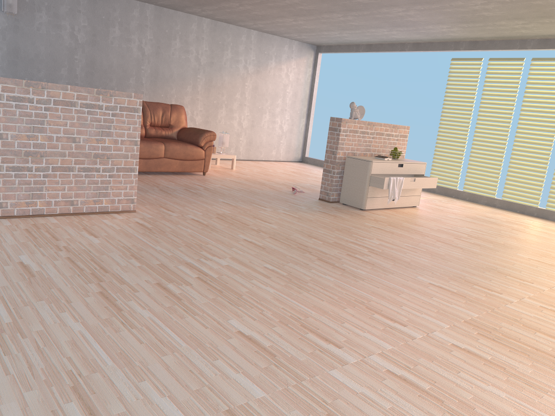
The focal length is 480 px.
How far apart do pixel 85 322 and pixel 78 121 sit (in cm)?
218

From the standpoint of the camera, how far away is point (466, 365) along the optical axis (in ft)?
7.37

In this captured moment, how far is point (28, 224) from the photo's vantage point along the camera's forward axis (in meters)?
3.62

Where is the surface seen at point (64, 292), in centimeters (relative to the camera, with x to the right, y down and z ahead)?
(-111, 44, 251)

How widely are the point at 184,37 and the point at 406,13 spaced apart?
3.82m

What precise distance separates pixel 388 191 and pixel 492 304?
2.65 meters

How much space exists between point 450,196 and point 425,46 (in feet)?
8.48

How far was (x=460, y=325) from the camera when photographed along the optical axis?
2.71m

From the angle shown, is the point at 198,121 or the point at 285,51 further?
the point at 285,51

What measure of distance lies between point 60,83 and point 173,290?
18.4 feet

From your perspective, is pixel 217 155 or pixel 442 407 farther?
pixel 217 155

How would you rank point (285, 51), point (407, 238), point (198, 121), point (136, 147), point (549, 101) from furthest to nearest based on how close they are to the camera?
1. point (285, 51)
2. point (198, 121)
3. point (549, 101)
4. point (407, 238)
5. point (136, 147)

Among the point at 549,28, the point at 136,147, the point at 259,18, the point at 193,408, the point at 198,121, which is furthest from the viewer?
the point at 198,121

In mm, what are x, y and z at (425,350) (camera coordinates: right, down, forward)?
(722, 698, 2349)

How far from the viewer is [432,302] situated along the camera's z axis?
3.01m

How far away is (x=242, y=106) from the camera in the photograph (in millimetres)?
9265

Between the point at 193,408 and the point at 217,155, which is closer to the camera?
the point at 193,408

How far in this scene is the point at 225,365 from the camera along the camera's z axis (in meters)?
2.00

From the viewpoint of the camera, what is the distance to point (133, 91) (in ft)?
25.7

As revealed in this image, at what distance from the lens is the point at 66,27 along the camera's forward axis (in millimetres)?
6988

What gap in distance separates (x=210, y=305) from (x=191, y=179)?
13.7 feet

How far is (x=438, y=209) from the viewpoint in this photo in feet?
21.5

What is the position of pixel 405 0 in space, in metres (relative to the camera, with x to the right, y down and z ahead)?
(1.48, -2.41, 5.58)
